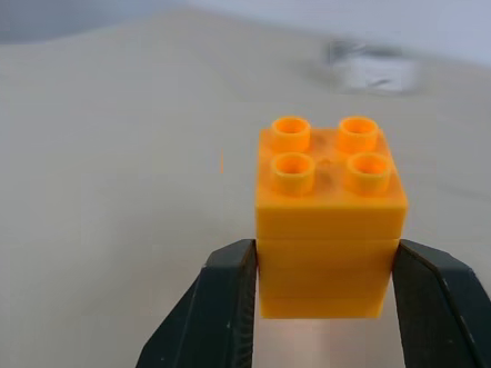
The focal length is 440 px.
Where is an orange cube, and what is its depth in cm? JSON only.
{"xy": [330, 198], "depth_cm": 8.9}
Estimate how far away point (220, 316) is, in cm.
6.7
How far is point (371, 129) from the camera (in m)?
0.102
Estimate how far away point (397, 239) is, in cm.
9.4
